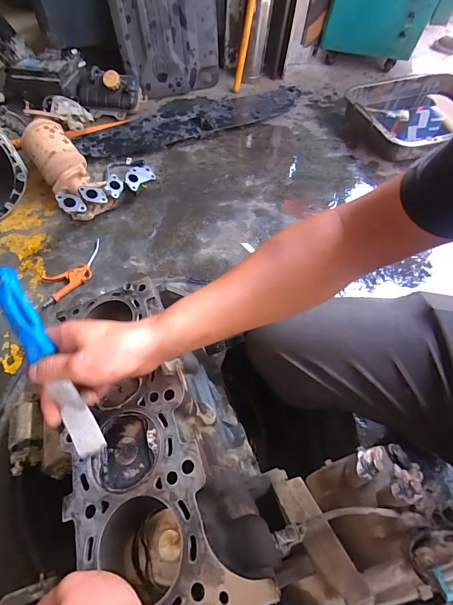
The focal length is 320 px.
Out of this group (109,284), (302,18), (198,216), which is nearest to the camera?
(109,284)

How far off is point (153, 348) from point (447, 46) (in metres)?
2.124

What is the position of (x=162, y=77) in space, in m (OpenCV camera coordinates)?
(-0.273, -0.945, 1.254)

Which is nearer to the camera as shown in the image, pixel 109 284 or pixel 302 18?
pixel 109 284

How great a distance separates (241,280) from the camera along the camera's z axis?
0.338m

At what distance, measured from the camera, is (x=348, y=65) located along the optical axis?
59.17 inches

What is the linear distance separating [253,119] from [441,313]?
42.92 inches

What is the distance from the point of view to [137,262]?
889 millimetres

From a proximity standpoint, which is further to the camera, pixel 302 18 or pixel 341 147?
pixel 302 18

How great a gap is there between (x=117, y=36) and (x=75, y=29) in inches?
6.73

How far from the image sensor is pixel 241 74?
4.435ft

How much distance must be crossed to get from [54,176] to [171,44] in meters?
0.747

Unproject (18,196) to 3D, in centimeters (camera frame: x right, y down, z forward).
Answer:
(-65.6, -33.9, 92.6)

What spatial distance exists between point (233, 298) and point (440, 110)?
1.571 meters

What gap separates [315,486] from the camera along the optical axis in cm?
45.2

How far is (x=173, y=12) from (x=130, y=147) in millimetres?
531

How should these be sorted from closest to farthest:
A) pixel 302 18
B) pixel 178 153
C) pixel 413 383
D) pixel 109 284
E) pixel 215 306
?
pixel 215 306 → pixel 413 383 → pixel 109 284 → pixel 178 153 → pixel 302 18

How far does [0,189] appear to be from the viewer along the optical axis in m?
0.975

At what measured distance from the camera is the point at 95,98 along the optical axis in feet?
3.854

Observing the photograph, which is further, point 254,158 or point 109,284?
point 254,158

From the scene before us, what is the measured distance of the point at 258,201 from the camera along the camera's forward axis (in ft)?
3.408

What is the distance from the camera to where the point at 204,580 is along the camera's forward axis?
0.274 meters

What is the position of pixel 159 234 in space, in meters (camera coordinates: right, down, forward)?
(-0.208, -0.211, 0.941)
